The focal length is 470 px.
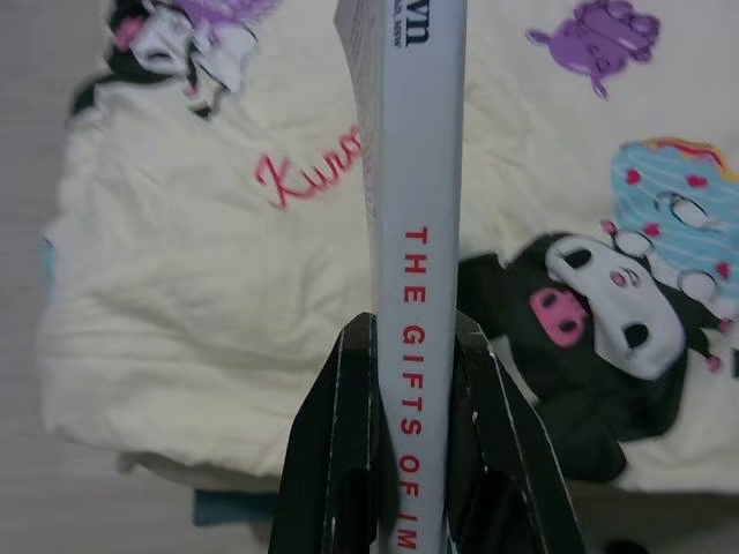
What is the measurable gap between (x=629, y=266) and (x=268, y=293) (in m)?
0.251

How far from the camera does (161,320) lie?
1.072 ft

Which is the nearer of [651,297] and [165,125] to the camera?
[651,297]

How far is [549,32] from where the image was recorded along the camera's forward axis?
1.422 feet

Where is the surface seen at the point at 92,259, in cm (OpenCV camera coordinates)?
(-20.8, -2.2, 34.6)

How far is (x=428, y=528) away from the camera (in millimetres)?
81

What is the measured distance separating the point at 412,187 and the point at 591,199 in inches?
12.81

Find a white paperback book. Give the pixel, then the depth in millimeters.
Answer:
(415,174), 72 millimeters

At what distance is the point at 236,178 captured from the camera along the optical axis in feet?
1.157

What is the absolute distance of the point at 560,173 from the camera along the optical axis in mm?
362

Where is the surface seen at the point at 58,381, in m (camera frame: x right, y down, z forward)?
(-0.230, 0.067, 0.342)

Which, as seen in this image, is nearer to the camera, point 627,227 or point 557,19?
point 627,227

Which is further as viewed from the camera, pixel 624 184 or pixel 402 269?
pixel 624 184

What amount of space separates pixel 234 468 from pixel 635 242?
1.045ft

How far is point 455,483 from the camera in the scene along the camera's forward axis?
3.02 inches

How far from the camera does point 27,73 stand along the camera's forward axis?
94.5 centimetres

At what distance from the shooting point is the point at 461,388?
7.8cm

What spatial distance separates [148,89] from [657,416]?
0.460 metres
